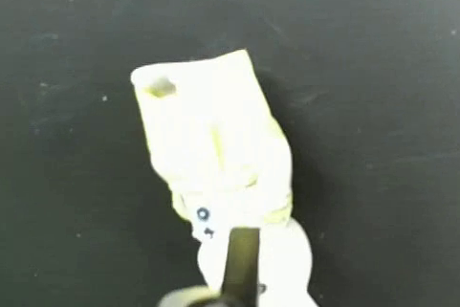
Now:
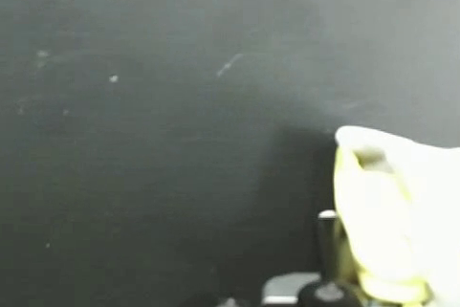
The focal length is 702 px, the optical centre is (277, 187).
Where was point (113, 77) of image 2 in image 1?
[104, 97]
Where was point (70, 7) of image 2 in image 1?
[59, 43]
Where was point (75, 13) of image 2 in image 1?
[64, 48]
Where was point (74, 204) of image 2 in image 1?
[91, 202]
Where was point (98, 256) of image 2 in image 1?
[117, 242]
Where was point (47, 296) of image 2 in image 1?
[83, 276]
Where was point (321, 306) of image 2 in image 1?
on the gripper
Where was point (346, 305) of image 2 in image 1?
on the gripper
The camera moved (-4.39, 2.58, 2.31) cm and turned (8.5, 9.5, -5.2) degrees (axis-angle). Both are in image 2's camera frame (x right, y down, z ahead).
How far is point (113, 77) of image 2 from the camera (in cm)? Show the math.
In image 1: (104, 97)
Lens distortion: small
With the camera's turn undone = (104, 97) rotated by (-8.5, -9.5, 5.2) degrees = (-19, 178)
Parallax in x = -19 − 113 = -132 px
Pixels from centre = -19 − 277 = -296 px
Depth = (focal length × move right − pixels from centre × move ahead) ÷ parallax = (702 × (-4.39) − (-296) × 2.31) ÷ (-132) = (-3081.78 − (-683.76)) ÷ (-132) = -2398.02 ÷ (-132) = 18.2 cm
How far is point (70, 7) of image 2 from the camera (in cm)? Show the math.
In image 1: (59, 43)
Lens distortion: small
With the camera's turn undone = (59, 43) rotated by (-8.5, -9.5, 5.2) degrees = (-60, 118)
Parallax in x = -60 − 70 = -130 px
Pixels from centre = -60 − 277 = -337 px
Depth = (focal length × move right − pixels from centre × move ahead) ÷ parallax = (702 × (-4.39) − (-337) × 2.31) ÷ (-130) = (-3081.78 − (-778.47)) ÷ (-130) = -2303.31 ÷ (-130) = 17.7 cm
